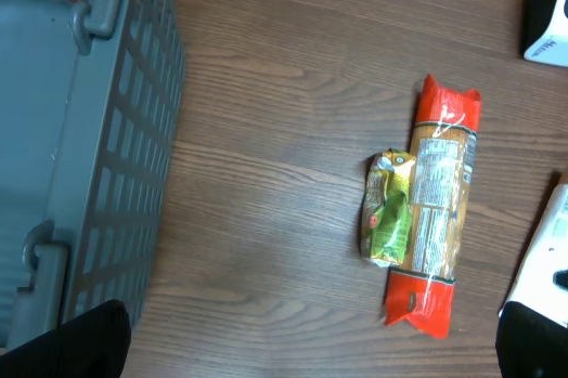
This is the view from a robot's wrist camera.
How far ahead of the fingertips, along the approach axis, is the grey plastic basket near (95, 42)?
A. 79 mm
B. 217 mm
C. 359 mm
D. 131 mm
D
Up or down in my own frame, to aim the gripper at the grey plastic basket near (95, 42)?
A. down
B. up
B
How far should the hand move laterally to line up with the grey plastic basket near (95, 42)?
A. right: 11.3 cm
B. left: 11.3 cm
B
